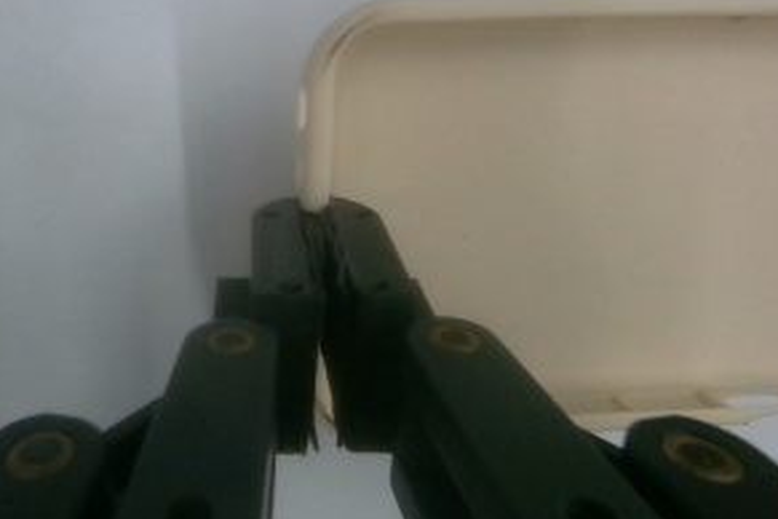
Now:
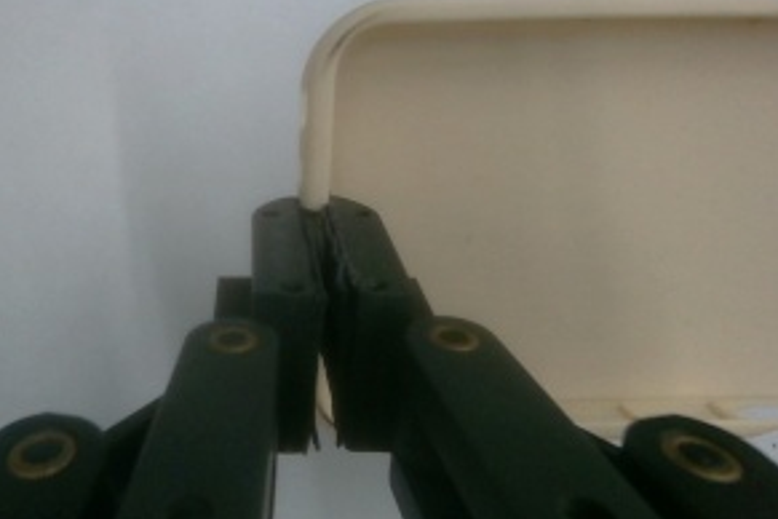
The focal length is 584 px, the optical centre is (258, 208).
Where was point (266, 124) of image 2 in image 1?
[218, 5]
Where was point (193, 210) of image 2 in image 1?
[109, 118]
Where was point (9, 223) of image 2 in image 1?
out of view
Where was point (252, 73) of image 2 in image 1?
out of view
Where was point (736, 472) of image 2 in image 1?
on the gripper
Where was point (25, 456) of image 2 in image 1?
on the gripper
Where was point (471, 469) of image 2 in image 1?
on the gripper
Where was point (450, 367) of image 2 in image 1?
on the gripper
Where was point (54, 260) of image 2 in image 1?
out of view
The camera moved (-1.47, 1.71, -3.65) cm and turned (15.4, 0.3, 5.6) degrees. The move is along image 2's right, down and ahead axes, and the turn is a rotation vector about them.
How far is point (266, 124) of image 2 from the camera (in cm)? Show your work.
In image 1: (218, 5)
Lens distortion: small
With the camera's turn undone = (218, 5) rotated by (-15.4, -0.3, -5.6) degrees = (206, 174)
Disparity in x = 206 − 266 = -60 px
Pixels from centre = 206 − 258 = -52 px
Depth = (focal length × move right − pixels from centre × move ahead) / disparity = (584 × (-1.47) − (-52) × (-3.65)) / (-60) = (-858.48 − 189.8) / (-60) = -1048.28 / (-60) = 17.5 cm
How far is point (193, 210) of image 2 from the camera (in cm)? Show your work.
In image 1: (109, 118)
Lens distortion: small
With the camera's turn undone = (109, 118) rotated by (-15.4, -0.3, -5.6) degrees = (106, 291)
Disparity in x = 106 − 193 = -87 px
Pixels from centre = 106 − 258 = -152 px
Depth = (focal length × move right − pixels from centre × move ahead) / disparity = (584 × (-1.47) − (-152) × (-3.65)) / (-87) = (-858.48 − 554.8) / (-87) = -1413.28 / (-87) = 16.2 cm
